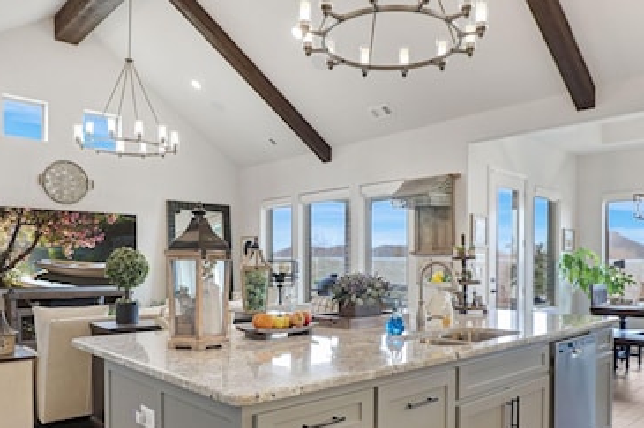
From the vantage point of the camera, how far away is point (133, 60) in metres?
8.50

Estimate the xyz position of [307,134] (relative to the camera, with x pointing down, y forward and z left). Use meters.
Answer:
(-1.12, 8.00, 0.19)

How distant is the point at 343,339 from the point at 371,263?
203 inches

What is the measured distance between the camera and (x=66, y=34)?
794 cm

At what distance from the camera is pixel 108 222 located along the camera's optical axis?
325 inches

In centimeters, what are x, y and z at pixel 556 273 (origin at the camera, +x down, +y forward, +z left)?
(96, 829, -370)

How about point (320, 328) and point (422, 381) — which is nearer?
point (422, 381)

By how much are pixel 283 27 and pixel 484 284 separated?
3.86m

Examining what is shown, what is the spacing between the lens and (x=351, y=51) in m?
6.16

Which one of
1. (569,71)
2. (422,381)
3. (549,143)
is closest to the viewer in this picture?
(422,381)

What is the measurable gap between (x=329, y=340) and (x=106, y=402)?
41.7 inches

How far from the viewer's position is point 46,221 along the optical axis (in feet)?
25.2

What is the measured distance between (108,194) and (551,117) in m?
6.33

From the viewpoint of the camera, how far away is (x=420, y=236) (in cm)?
705

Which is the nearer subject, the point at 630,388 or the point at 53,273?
the point at 630,388

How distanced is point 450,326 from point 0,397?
3.15 metres

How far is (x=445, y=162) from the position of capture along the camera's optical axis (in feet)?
22.3

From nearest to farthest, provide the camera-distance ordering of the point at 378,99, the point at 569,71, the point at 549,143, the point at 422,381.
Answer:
1. the point at 422,381
2. the point at 569,71
3. the point at 378,99
4. the point at 549,143

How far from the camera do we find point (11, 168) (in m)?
7.58

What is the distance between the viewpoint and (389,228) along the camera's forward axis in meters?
7.61

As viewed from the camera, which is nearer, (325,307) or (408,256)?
(325,307)

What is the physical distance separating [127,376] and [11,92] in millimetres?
6887

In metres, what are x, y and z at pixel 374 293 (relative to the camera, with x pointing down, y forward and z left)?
(0.49, 3.20, -0.32)
